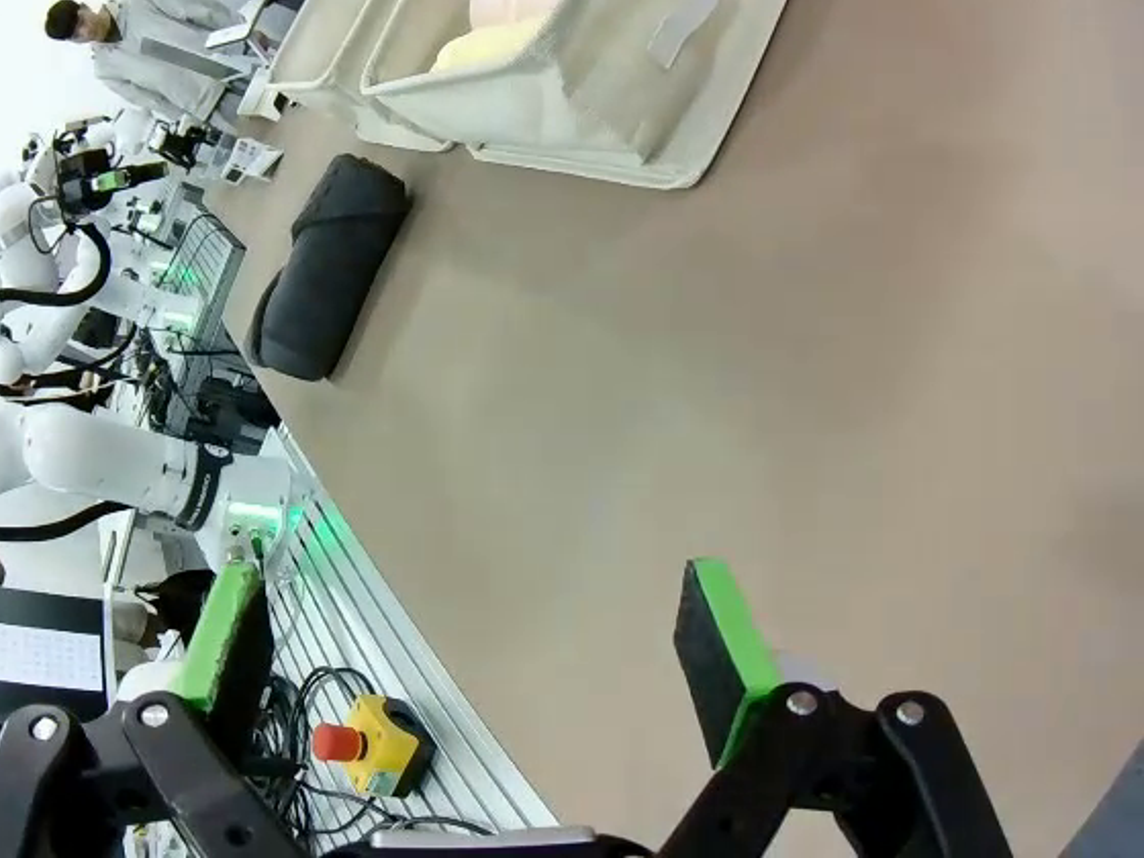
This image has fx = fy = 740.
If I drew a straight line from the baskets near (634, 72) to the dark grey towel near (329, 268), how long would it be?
37.4 cm.
